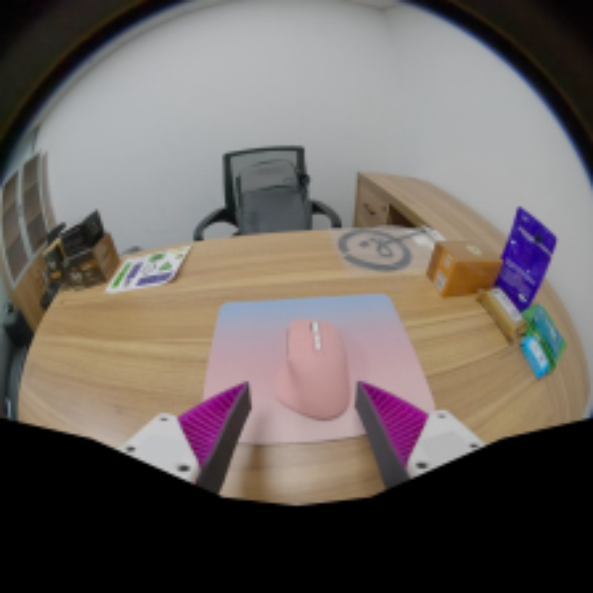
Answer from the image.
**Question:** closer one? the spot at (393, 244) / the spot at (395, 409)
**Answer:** Looks like the spot at (395, 409).

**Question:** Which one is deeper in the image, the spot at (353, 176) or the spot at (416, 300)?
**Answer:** I think the spot at (353, 176).

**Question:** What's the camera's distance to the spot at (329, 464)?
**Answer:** Approximately 174 mm.

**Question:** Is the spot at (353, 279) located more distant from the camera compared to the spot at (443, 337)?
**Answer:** yep

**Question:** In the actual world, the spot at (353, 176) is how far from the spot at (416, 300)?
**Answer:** About 1447 mm, straight-line.

